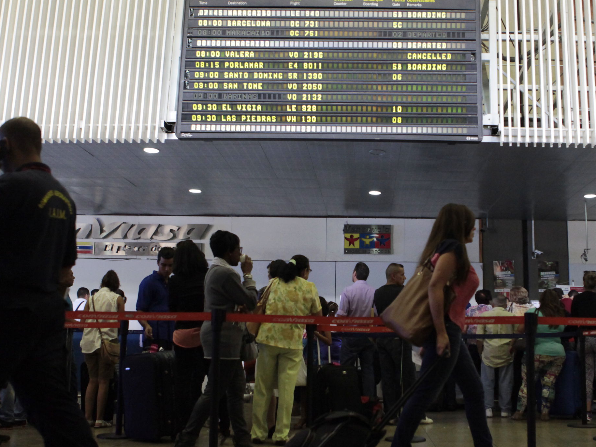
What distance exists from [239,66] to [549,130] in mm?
3094

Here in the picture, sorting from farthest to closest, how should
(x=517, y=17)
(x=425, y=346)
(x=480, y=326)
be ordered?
(x=480, y=326) > (x=517, y=17) > (x=425, y=346)

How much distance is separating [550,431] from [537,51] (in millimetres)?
3887

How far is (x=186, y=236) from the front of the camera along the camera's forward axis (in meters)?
11.5

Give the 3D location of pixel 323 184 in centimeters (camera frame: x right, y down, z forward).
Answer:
(36, -53, 911)

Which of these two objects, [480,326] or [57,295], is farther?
[480,326]

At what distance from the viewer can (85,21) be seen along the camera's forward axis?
7.07 metres

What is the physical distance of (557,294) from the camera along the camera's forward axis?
7401 mm

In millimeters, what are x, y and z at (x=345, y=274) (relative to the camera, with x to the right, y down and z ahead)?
(821, 874, 11330)

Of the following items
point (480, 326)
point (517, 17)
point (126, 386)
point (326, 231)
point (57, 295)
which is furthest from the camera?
point (326, 231)

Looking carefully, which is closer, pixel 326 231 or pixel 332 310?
pixel 332 310

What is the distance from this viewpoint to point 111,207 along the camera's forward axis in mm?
11179

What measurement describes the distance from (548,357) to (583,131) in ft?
8.58

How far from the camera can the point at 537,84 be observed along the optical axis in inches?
266

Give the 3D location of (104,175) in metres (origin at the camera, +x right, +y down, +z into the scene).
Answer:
(-2.48, -0.61, 8.95)

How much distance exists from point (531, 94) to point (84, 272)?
8178 mm

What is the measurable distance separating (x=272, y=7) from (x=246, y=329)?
10.4 feet

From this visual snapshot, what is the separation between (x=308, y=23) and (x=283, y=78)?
61 cm

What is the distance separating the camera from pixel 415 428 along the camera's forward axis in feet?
10.8

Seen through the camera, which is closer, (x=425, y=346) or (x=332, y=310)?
(x=425, y=346)

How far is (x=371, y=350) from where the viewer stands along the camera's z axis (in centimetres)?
745

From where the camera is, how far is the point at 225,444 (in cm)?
549

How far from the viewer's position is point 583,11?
6.74 metres
